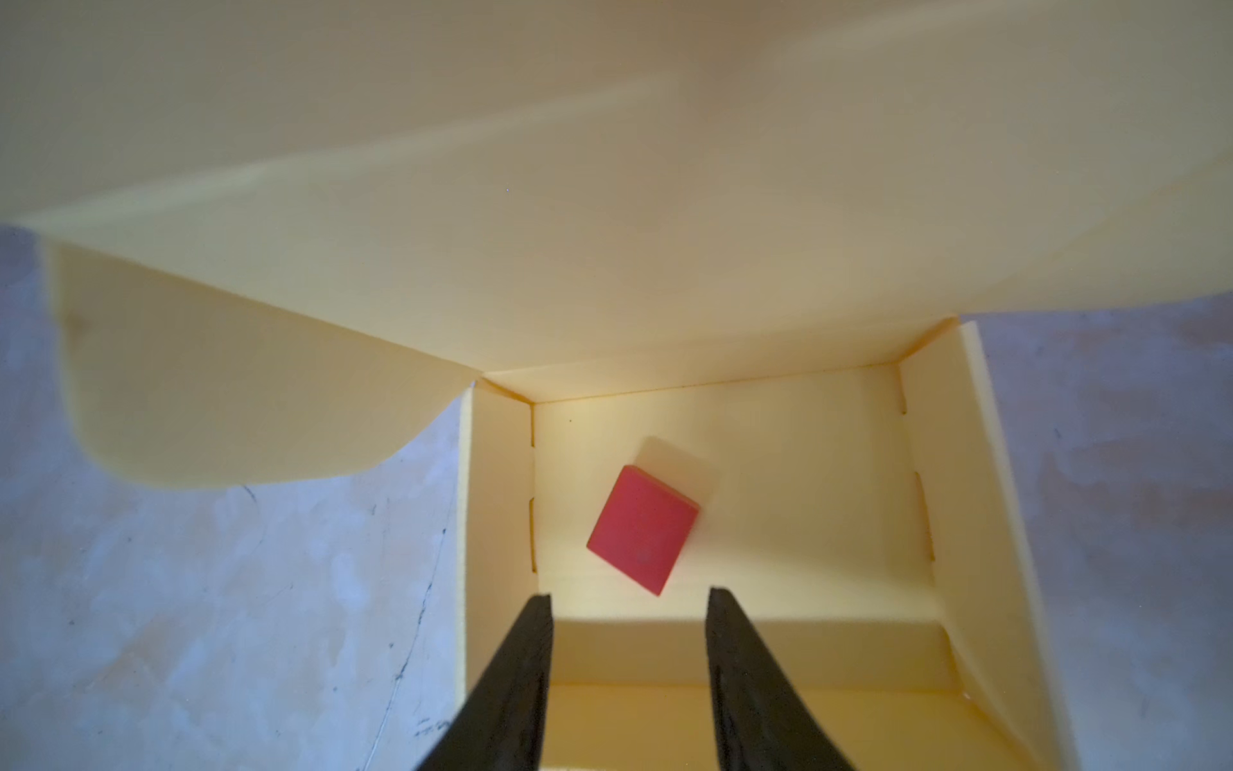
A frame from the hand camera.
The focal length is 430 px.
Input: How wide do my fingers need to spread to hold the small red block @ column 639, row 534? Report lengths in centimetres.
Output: Best guess: 3.0 centimetres.
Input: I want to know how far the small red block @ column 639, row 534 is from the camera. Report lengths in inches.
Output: Around 5.9 inches.
